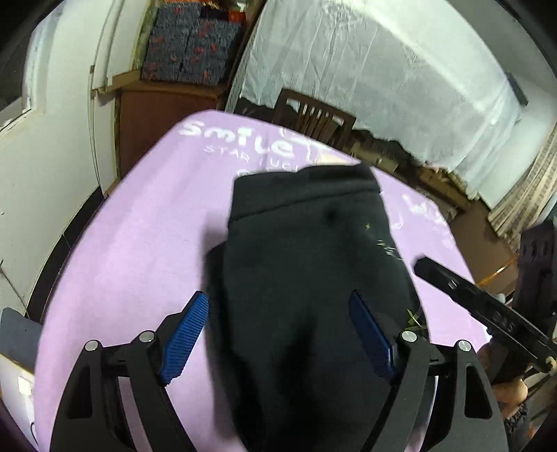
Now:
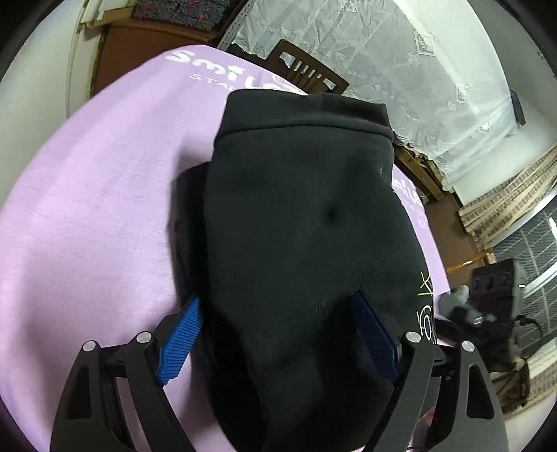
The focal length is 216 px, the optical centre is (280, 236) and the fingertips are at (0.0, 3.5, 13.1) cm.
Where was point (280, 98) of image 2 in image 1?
[275, 179]
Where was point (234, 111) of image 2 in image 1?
[238, 199]
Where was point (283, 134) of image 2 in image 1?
[280, 213]
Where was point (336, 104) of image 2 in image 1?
[322, 175]
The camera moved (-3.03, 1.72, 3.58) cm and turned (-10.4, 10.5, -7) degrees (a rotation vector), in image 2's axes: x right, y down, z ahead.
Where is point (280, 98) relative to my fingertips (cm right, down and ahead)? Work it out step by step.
Match in image 1: (275, 179)
Lens distortion: large, but it mostly cancels out here
With the camera's turn undone = (275, 179) rotated by (10.4, -10.5, 7) degrees = (243, 130)
Shift in x = 243 - 280 = -37 px
Pixels from centre = 243 - 280 = -37 px
Depth = (focal length · move right - pixels from centre · move ahead) / shift = (216 · (-3.03) - (-37) · 3.58) / (-37) = (-654.48 - (-132.46)) / (-37) = -522.02 / (-37) = 14.1 cm
Right of the camera ≈ 0.0 cm
Down from the camera ≈ -10.6 cm
Offset = (right, down, depth) - fingertips = (0.0, -10.6, 14.1) - (0.0, 3.5, 13.1) = (0.0, -14.1, 1.0) cm
Between the fingers? no
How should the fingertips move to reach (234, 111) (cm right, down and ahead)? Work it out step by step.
Match in image 1: (238, 199)
Lens distortion: too large to triangulate
Depth by eye ≈ 13.1 cm
Right of the camera ≈ -3.2 cm
Down from the camera ≈ -8.8 cm
Offset = (right, down, depth) - fingertips = (-3.2, -8.8, 13.1) - (0.0, 3.5, 13.1) = (-3.2, -12.3, 0.0) cm
Between the fingers? no
